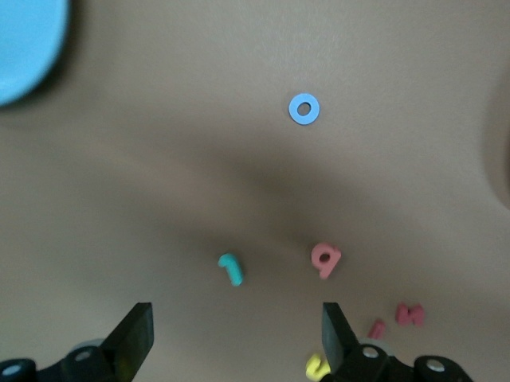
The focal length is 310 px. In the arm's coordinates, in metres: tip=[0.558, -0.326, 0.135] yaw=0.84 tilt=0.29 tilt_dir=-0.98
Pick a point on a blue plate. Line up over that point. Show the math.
Blue plate: at (33, 24)
Where the gripper would land: (256, 208)
Error right in the picture ≈ -0.173 m
Error up in the picture ≈ 0.159 m
Picture right, in the arm's axes = (cos(yaw), sin(yaw)) = (cos(0.84), sin(0.84)) = (0.667, 0.745)
Picture up, in the arm's axes = (-sin(yaw), cos(yaw)) = (-0.745, 0.667)
Move = error right × picture right + error up × picture up = -0.173 × (0.667, 0.745) + 0.159 × (-0.745, 0.667) = (-0.234, -0.023) m
Goal = tip + move = (0.558, -0.326) + (-0.234, -0.023) = (0.324, -0.349) m
Distance to move = √((-0.234)² + (-0.023)²) = 0.235 m
Lined up to begin with (within 0.02 m)? 0.235 ≥ 0.02, so no
